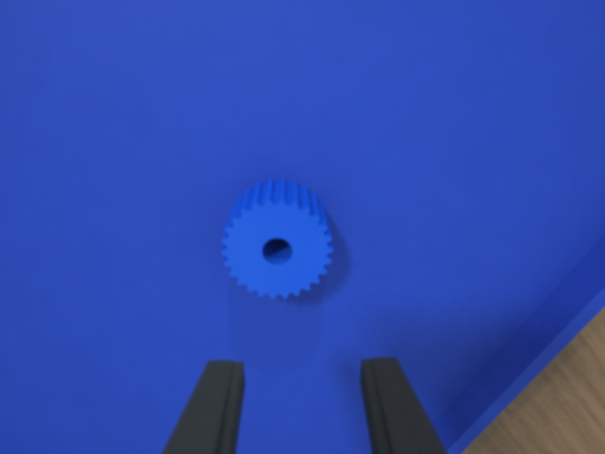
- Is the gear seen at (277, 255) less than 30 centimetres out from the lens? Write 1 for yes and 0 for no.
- 1
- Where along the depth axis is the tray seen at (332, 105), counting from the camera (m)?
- 0.120 metres.
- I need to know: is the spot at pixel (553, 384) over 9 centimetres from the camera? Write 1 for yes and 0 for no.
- 1
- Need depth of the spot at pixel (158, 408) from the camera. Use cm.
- 16.3 centimetres.
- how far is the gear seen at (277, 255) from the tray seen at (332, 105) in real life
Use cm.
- 4.4 centimetres.
